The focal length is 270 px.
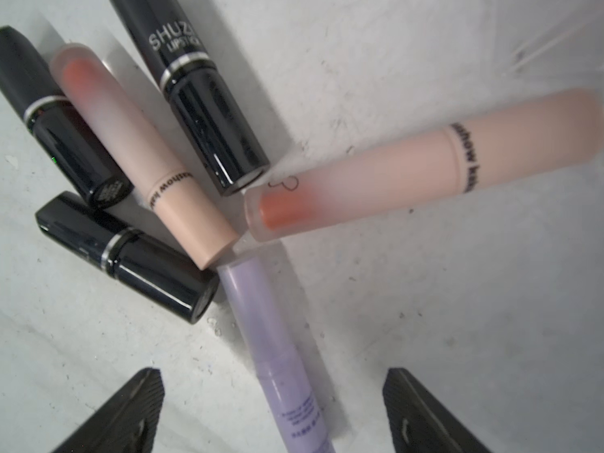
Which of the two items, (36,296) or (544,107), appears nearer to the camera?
(544,107)

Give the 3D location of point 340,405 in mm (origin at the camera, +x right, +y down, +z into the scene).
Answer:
(14, 66, 110)

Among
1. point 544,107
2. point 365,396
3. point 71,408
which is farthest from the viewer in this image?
point 71,408

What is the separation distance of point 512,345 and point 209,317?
0.11m

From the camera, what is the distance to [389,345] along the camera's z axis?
103mm

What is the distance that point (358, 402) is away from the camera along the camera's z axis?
0.11 meters

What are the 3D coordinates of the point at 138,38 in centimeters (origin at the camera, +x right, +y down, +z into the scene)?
(-5.4, -5.7, 8.4)

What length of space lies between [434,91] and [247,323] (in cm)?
9.5

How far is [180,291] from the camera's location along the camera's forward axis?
0.10 m

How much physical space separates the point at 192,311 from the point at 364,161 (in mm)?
76

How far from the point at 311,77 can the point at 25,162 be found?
0.14 meters

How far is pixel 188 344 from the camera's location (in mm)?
116

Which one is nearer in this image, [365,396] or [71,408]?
[365,396]

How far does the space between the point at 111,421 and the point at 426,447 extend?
8.4 centimetres

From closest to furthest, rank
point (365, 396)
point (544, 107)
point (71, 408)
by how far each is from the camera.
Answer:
point (544, 107)
point (365, 396)
point (71, 408)

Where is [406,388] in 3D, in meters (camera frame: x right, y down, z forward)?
(0.031, 0.047, 0.088)

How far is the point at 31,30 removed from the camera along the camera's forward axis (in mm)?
108

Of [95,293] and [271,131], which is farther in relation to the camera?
[95,293]

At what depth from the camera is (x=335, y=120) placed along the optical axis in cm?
9.5

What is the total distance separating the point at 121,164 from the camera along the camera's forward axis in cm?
9.4

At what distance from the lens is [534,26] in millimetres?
85

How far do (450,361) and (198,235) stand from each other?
9.7 centimetres

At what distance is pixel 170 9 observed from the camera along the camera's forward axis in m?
0.08
